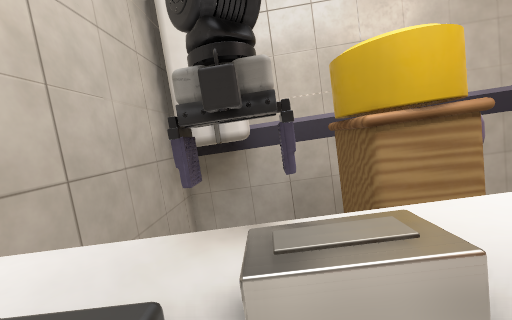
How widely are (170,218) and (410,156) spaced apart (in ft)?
4.077

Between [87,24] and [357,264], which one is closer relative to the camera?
[357,264]

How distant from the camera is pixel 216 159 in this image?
5.707ft

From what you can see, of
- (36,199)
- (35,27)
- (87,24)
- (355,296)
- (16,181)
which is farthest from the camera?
(87,24)

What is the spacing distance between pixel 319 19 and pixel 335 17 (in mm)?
108

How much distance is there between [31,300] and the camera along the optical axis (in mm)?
169

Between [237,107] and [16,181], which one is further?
[16,181]

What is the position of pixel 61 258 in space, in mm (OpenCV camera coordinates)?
(-196, 99, 238)

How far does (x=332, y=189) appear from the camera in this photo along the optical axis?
172.5 centimetres

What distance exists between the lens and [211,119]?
22.2 cm

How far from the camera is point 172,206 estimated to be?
4.751 ft

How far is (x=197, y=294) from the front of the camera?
14.7cm

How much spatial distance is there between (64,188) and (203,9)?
30.46 inches

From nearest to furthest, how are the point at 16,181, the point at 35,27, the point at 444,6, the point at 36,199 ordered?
the point at 16,181 → the point at 36,199 → the point at 35,27 → the point at 444,6

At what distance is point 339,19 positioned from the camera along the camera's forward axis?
1609 mm

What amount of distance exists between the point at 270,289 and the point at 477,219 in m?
0.202

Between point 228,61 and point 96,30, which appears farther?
point 96,30

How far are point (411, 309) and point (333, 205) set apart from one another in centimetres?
175.1

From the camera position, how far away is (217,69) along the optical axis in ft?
0.642

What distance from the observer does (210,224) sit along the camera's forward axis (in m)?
1.790

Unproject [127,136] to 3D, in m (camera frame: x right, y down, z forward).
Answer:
(-0.589, -0.108, 1.082)

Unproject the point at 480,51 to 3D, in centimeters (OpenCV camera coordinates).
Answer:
(151.5, -73.2, 159.1)

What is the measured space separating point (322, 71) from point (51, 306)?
1.758m
